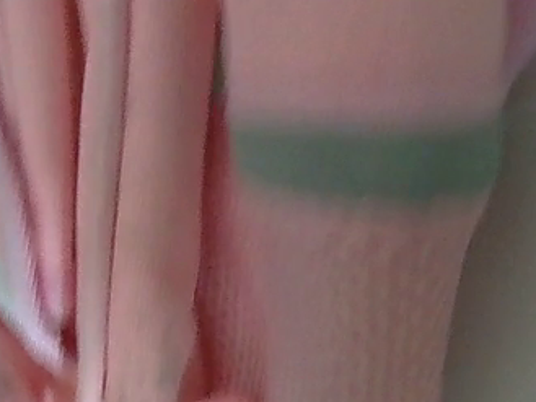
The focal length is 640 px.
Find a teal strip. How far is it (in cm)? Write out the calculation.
Location: (411, 165)
Edges: (239, 165), (501, 159)
Apparent span = √((501 − 239)² + (165 − 159)²) = 262 px
Real span ≈ 3.5 cm
Distance from the camera = focal length × real span / apparent span = 640 × 3.5 / 262 = 8.5 cm
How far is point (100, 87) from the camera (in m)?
0.105
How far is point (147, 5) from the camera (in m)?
0.092
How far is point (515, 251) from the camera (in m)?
0.111
